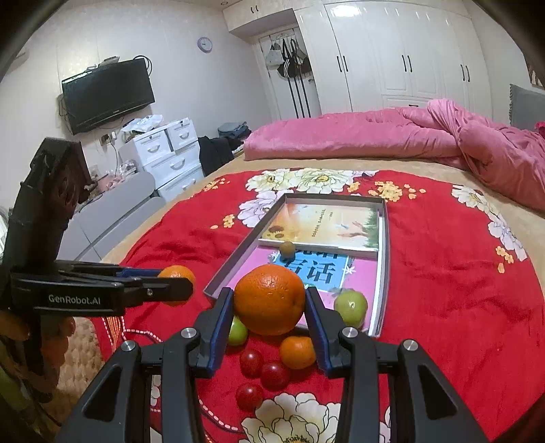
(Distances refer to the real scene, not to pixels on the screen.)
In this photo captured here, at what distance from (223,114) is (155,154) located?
1371 mm

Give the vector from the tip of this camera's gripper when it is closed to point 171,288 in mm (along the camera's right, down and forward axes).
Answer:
(-77, 2, 15)

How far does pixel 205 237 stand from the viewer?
0.427 metres

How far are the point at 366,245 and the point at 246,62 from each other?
340.7 centimetres

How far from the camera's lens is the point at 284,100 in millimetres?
2898

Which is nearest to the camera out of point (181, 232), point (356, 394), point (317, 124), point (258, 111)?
point (356, 394)

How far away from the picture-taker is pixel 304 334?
0.204 meters

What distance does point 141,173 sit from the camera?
110.5cm

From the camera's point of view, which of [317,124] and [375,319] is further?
[317,124]

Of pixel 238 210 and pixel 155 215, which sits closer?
pixel 238 210

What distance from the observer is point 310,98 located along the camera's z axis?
8.893 ft

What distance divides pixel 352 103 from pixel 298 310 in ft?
9.027

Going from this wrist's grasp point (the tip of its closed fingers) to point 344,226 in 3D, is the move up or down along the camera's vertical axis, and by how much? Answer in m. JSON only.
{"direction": "up", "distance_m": 0.057}

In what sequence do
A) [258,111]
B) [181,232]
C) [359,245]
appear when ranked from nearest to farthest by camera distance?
[359,245], [181,232], [258,111]

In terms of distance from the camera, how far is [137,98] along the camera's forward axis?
44.49 inches

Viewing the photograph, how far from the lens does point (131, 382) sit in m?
0.044

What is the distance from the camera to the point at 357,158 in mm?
676

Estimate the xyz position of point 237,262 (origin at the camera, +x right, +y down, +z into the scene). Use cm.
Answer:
(-5.2, 3.8, 33.4)

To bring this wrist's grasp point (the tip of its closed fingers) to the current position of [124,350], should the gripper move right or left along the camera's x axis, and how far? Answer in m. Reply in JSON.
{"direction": "left", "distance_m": 0.058}

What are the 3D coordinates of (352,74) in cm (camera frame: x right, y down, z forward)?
(96.9, -194.7, 176.9)

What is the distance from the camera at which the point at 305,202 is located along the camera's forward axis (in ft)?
1.478

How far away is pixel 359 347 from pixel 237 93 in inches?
120.87

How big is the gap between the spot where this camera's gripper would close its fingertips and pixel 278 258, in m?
0.209

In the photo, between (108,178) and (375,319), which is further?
(108,178)

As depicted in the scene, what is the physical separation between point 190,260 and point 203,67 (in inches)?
99.09

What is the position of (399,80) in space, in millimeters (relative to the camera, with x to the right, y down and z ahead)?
(1498, -1825, 1542)
